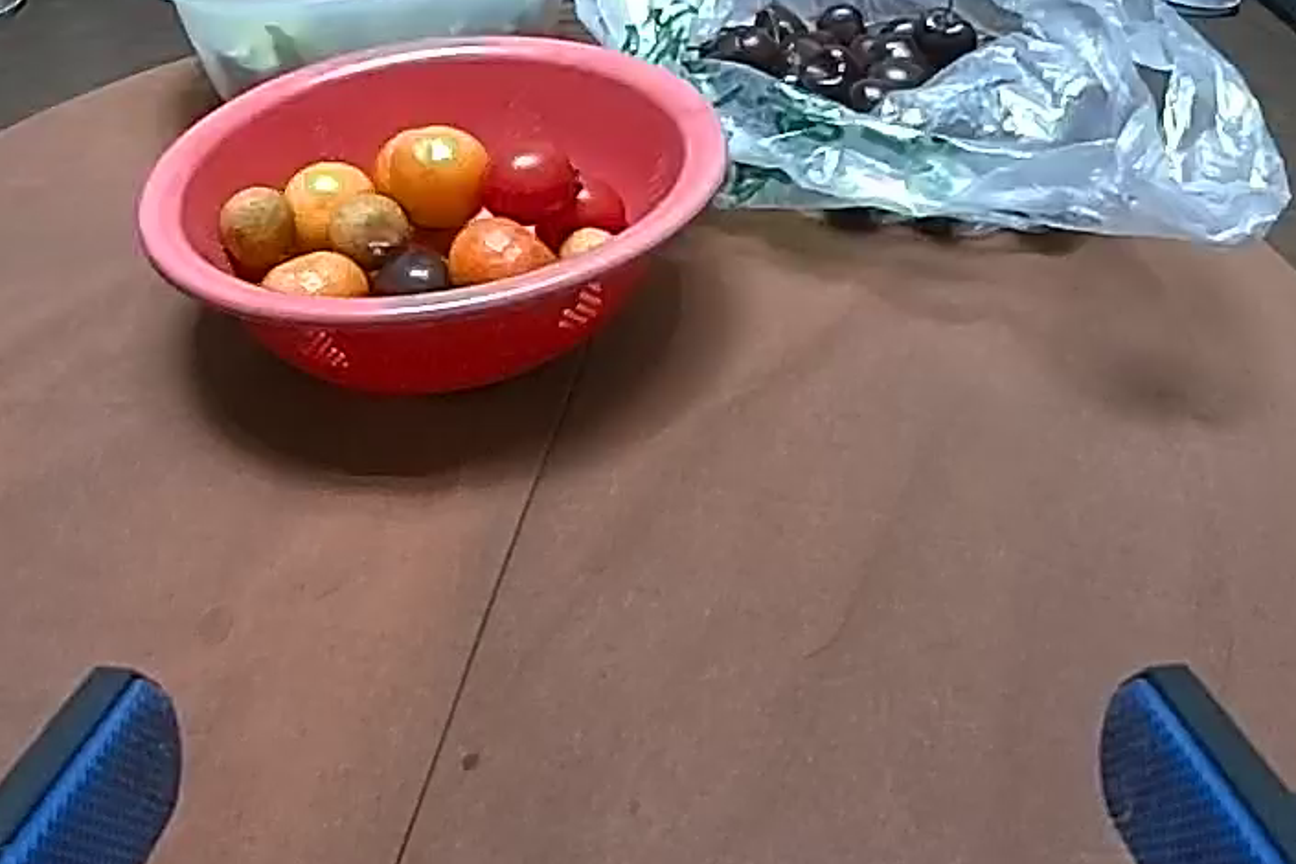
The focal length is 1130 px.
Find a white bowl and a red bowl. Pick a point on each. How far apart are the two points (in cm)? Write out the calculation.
White bowl: pixel (249, 28), depth ≈ 45.2 cm
Red bowl: pixel (627, 120), depth ≈ 40.8 cm
Offset in the image plane ≈ 17.3 cm
Depth offset = 45.2 − 40.8 = 4.4 cm
Straight-line distance = √(offset in the image plane² + depth offset²) = √(17.3² + 4.4²) = 17.9 cm
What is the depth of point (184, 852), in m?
0.222
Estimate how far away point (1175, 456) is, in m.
0.321
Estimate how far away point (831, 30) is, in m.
0.498
